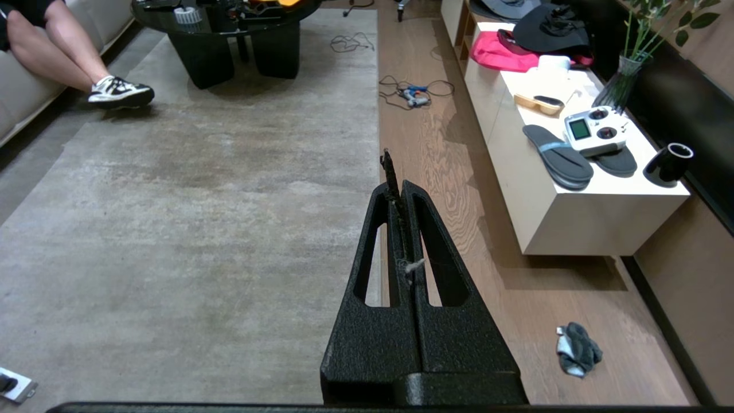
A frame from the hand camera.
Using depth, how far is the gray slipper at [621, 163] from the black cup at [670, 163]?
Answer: Approximately 11.3 cm
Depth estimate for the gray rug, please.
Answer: Approximately 134.9 cm
